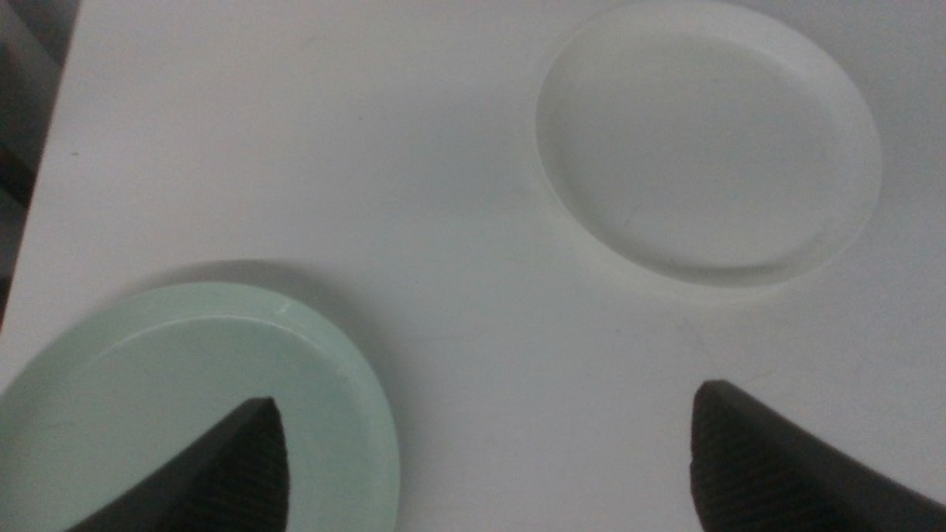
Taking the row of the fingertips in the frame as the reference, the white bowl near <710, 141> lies above it.
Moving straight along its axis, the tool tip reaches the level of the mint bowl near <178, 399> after 0.173 m.
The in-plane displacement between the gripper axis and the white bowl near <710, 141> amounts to 0.132 m right and 0.002 m up.
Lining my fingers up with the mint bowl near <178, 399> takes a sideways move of 0.142 m left.
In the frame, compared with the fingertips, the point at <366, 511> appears lower.
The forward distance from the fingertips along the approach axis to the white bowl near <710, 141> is 0.282 m.
